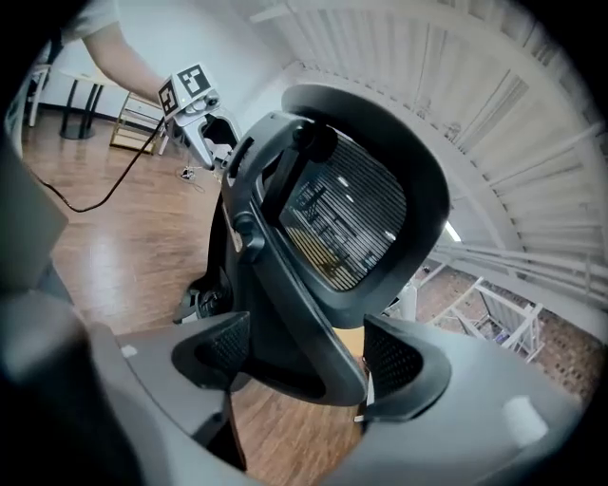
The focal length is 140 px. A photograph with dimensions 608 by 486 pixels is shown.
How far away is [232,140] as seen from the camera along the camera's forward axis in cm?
24.7

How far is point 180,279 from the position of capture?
0.890 m

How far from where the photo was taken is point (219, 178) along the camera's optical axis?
2450 mm

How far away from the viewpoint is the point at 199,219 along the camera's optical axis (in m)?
1.441

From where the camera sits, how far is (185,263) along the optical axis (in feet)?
3.296

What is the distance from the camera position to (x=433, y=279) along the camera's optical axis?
2.848 m

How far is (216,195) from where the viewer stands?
2.016m

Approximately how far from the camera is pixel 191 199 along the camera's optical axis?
151.2cm

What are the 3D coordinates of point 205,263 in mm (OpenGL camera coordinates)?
(-939, -183, -1173)

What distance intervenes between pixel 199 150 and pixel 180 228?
1.441 metres

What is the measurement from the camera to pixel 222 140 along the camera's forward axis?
246mm

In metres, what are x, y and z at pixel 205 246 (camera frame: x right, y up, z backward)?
(-1.024, -0.025, -1.286)

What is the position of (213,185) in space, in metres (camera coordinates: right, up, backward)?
(-1.608, 1.011, -2.127)
